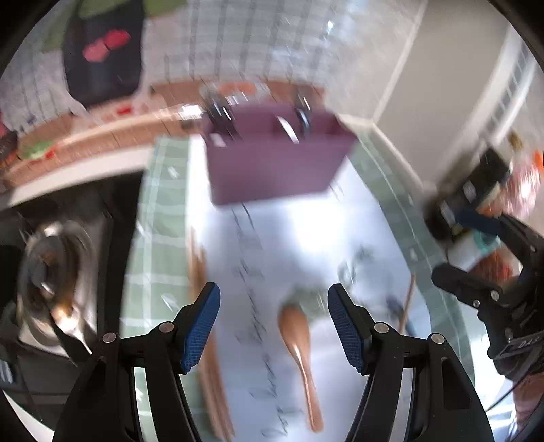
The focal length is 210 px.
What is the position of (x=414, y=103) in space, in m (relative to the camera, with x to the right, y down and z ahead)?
(0.266, -0.235, 0.270)

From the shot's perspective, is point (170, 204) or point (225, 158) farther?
point (170, 204)

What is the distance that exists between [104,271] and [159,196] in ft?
0.397

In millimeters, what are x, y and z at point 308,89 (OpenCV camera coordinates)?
(64, -249, 307)

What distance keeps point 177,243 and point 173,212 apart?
46 mm

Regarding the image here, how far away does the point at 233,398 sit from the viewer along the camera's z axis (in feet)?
0.449

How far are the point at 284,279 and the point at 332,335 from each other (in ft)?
0.259

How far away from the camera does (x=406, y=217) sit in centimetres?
29.9

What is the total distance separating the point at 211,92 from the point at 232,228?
233 millimetres

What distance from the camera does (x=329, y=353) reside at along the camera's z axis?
0.176 metres

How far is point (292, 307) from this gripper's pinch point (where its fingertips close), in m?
0.086

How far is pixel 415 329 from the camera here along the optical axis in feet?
0.640

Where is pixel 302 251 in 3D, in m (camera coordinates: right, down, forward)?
(0.035, 0.026, 0.241)

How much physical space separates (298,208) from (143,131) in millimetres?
298

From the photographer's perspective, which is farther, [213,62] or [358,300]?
[213,62]

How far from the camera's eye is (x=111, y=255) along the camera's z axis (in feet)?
0.620

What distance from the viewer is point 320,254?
24.3 cm

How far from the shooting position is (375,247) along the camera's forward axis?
10.31 inches

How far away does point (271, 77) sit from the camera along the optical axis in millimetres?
279

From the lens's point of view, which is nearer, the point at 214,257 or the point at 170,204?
the point at 214,257

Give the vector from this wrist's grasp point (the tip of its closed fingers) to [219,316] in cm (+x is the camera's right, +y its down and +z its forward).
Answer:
(-5.1, 4.9, 5.3)

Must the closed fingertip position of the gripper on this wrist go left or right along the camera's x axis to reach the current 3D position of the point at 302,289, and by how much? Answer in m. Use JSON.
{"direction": "right", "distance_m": 0.032}

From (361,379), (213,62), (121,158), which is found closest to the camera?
(361,379)

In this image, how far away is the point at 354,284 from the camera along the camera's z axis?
0.226 meters

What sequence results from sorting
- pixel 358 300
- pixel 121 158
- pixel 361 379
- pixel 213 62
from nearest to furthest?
pixel 361 379 < pixel 358 300 < pixel 213 62 < pixel 121 158

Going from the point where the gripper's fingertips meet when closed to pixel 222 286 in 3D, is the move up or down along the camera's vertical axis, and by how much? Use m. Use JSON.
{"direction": "down", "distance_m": 0.023}

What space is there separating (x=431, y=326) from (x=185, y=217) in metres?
0.354
